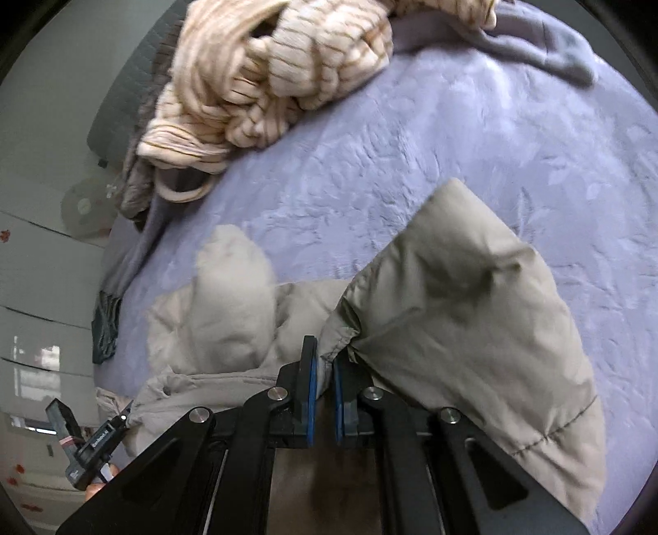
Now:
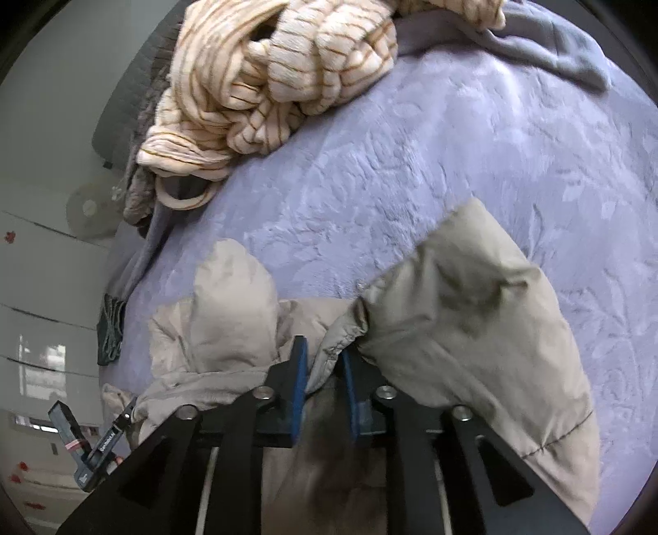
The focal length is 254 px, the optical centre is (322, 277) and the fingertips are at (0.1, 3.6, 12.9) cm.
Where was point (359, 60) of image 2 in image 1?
[356, 57]
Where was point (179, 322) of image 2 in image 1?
[178, 310]
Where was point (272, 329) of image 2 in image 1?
[274, 307]
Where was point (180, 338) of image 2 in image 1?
[178, 326]
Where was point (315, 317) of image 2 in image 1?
[313, 297]
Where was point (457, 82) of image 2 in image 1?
[449, 78]
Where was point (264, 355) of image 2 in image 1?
[263, 335]
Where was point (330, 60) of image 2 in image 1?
[328, 56]
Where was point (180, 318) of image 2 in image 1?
[179, 305]
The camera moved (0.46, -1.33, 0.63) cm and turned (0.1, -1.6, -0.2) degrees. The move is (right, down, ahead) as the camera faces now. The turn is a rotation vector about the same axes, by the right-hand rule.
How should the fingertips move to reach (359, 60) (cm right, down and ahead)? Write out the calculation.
In image 1: (356, 57)
Lens distortion: too large to triangulate
Estimated depth ≈ 17.3 cm
Right of the camera ≈ 3.5 cm
Down from the camera ≈ -20.6 cm
From the fingertips = (right, down, depth) - fingertips = (3.5, -20.6, 17.3) - (0.1, 3.6, 12.9) = (3.4, -24.2, 4.4) cm
Between the fingers? no
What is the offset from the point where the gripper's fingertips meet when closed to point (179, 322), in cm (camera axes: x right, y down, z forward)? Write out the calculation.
In image 1: (178, 310)
Lens distortion: too large to triangulate
Estimated depth ≈ 24.4 cm
Right of the camera ≈ -15.7 cm
Down from the camera ≈ 5.0 cm
From the fingertips = (right, down, depth) - fingertips = (-15.7, 5.0, 24.4) - (0.1, 3.6, 12.9) = (-15.8, 1.4, 11.5) cm
Between the fingers? no
